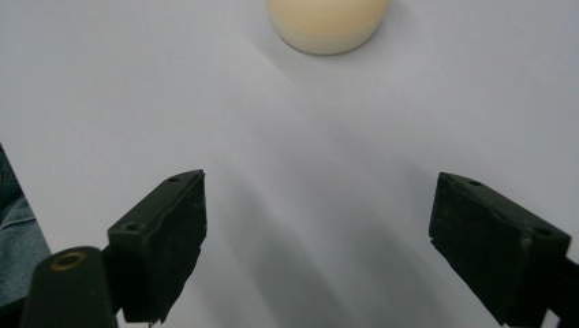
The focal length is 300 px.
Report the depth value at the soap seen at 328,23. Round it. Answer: 14 cm
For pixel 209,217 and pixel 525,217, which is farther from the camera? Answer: pixel 209,217
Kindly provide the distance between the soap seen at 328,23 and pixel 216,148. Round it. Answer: 8 cm
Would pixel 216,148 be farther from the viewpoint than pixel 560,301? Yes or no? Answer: yes
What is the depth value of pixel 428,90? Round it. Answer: 15 cm
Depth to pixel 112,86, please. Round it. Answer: 16 cm
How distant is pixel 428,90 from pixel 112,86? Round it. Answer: 17 cm
